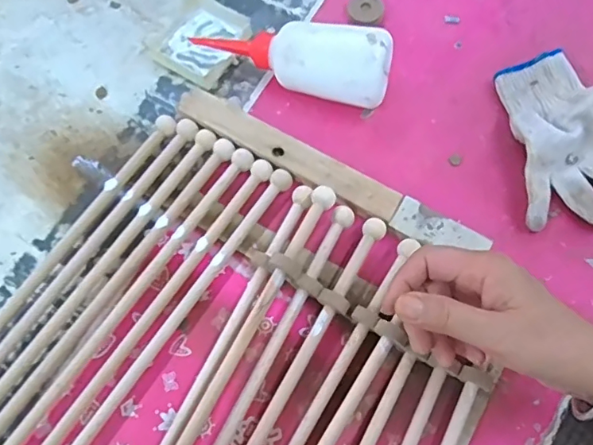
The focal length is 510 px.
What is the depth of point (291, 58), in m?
0.422
